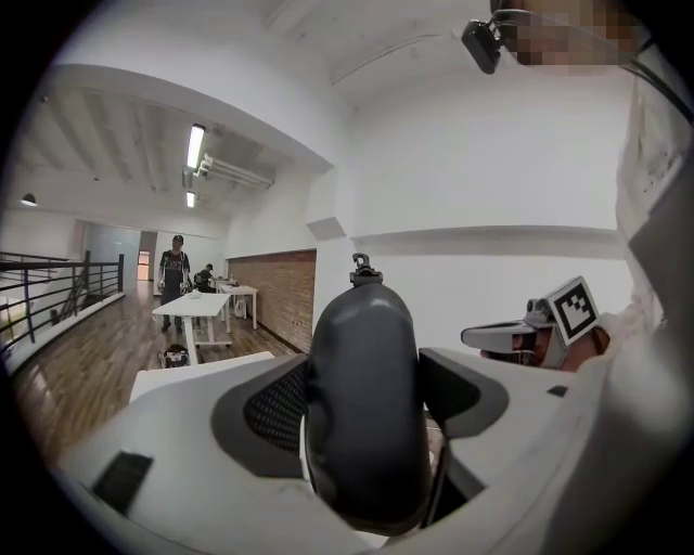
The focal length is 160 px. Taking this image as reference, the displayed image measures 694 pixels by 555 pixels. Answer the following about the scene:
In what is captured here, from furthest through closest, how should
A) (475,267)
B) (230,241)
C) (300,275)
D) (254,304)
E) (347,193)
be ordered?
(230,241) > (254,304) > (300,275) > (347,193) > (475,267)

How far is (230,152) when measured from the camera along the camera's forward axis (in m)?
1.971

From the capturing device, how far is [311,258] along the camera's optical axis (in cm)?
186.7

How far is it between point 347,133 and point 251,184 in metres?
2.104

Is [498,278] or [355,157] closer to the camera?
[498,278]

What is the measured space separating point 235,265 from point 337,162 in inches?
146.07

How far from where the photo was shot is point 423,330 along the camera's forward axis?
111.9 centimetres

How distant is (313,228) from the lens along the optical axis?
144.6 cm

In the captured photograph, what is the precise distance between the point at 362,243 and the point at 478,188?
98.5cm

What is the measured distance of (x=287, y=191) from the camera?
2.174 m

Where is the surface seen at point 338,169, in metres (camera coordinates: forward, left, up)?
(1.243, 0.099, 0.899)

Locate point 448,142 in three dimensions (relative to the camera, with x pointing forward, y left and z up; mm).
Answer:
(856, -686, 935)

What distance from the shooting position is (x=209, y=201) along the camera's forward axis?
11.183 feet

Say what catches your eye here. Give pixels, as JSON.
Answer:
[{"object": "case", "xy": [363, 401]}]

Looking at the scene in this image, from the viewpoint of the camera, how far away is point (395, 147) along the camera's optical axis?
1108mm

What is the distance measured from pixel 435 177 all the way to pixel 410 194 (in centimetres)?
20.9

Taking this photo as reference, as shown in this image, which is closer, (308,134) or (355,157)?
(308,134)

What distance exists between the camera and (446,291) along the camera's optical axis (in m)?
1.045
